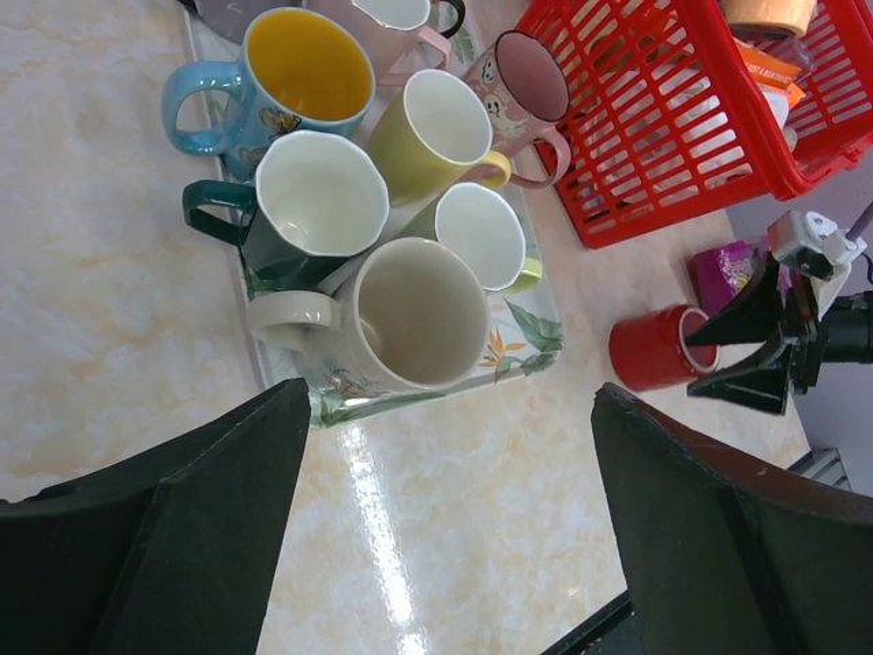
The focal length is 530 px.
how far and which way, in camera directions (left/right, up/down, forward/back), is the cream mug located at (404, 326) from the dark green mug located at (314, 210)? right: 5.3 centimeters, down: 7.3 centimeters, forward: 6.1 centimeters
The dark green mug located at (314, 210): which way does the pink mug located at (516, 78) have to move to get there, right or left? left
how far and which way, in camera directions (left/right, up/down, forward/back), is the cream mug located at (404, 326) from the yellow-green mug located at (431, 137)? left: 2.0 centimeters, down: 15.0 centimeters, back: 2.4 centimeters
